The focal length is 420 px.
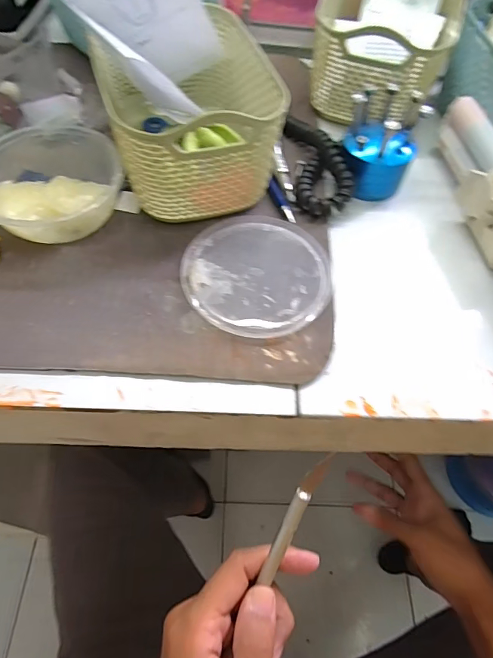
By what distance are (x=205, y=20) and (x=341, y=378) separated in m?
0.289

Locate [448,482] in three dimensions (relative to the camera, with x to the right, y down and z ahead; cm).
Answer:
(47.7, 36.1, 98.6)

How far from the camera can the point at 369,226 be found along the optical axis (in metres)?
0.340

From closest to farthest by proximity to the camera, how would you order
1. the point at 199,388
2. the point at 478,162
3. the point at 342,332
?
1. the point at 199,388
2. the point at 342,332
3. the point at 478,162

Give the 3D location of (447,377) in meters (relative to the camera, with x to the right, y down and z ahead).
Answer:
(0.133, 0.032, 0.277)

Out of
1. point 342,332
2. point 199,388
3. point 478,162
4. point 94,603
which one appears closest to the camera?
point 199,388

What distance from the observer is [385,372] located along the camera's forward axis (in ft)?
0.899

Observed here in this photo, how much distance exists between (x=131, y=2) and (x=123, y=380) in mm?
264

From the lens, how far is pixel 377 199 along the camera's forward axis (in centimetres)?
35.8

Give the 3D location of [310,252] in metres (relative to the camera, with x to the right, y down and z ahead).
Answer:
(0.047, -0.057, 0.311)

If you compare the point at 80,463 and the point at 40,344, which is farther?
the point at 80,463

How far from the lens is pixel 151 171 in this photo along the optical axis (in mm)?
275

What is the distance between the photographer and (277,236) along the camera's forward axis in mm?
317

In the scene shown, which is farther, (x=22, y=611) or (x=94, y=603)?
(x=22, y=611)

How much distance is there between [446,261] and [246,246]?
15.8 centimetres

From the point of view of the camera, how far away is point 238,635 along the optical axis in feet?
0.688

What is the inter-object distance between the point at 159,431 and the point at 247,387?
0.248 feet

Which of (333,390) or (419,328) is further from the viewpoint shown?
(419,328)

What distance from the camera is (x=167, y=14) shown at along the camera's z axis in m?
0.308

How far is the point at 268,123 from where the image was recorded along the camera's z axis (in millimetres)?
269

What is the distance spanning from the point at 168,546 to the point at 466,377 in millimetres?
430

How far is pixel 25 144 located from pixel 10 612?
3.009ft

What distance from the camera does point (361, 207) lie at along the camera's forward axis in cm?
35.0
